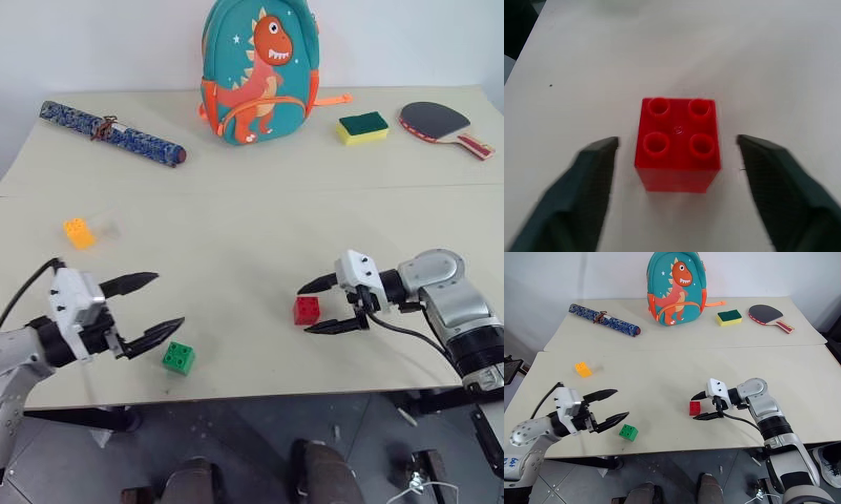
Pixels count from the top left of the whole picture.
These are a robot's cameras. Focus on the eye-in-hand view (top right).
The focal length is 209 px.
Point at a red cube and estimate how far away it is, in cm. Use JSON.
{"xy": [677, 143], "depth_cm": 9.3}
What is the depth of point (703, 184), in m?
0.102
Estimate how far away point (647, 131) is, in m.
0.096
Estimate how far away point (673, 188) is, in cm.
11.0
